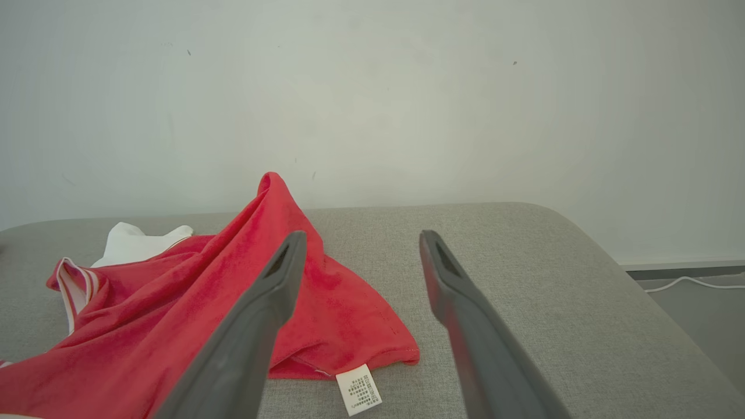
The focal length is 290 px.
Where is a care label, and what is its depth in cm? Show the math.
Pixel: (361, 394)
Edge pixels: (342, 395), (373, 383)
Apparent span = sqrt((373 - 342)^2 + (395 - 383)^2) = 33 px
Physical span: about 2.4 cm
Depth = focal length * physical span / apparent span = 290 * 2.4 / 33 = 21.1 cm
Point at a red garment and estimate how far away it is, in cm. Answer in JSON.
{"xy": [161, 298], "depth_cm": 26.9}
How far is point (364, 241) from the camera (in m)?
0.38
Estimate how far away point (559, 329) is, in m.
0.27
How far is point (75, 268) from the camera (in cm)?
28.3
